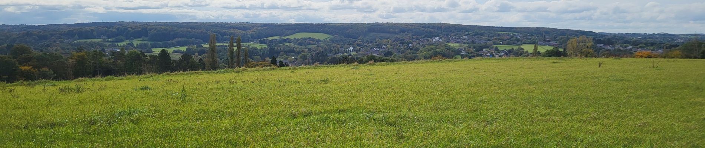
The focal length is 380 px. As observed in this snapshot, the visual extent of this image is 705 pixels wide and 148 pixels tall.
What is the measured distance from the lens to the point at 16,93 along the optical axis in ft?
35.7

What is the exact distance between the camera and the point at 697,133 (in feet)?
22.7

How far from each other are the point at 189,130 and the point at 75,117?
2.55 m

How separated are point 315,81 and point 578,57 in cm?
2382

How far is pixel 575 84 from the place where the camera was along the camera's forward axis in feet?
43.3

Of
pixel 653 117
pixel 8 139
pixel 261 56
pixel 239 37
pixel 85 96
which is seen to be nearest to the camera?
pixel 8 139

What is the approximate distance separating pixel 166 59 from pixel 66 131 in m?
37.0

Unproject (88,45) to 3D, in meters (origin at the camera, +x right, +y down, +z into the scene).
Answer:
(-52.01, -5.66, 75.25)

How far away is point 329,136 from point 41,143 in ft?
13.9

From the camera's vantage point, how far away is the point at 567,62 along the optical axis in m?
24.5

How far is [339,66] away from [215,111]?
17.2m

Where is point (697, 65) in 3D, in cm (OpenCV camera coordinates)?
(1855, -45, 2059)

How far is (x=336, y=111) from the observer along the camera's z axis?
8391 mm

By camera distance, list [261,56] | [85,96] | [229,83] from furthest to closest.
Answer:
1. [261,56]
2. [229,83]
3. [85,96]

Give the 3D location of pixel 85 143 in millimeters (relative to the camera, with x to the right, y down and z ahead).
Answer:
(-3902, 1013, 5598)

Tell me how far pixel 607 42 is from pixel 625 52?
1094 inches

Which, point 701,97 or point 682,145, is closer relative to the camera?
point 682,145

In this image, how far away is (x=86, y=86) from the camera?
13250 millimetres

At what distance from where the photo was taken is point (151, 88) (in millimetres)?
12133

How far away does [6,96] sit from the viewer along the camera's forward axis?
9.94m

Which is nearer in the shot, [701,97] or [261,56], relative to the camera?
[701,97]

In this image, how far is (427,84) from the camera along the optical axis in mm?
13367
